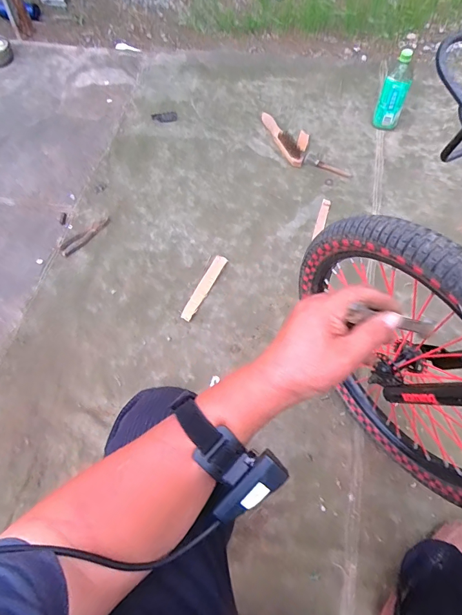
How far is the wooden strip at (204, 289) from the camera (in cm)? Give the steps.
Edges: (223, 256), (184, 320)
Actual span parallel to the image plane ≈ 20.6 cm
Apparent span = √((223 - 184)² + (320 - 256)²) = 75 px
Focal length ≈ 370 px
Distance = focal length · actual span / apparent span = 370 · 20.6 / 75 = 101.6 cm
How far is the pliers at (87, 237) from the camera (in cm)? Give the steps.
Edges: (60, 253), (109, 218)
Actual span parallel to the image plane ≈ 18.7 cm
Apparent span = √((109 - 60)² + (253 - 218)²) = 60 px
Distance = focal length · actual span / apparent span = 370 · 18.7 / 60 = 115.3 cm
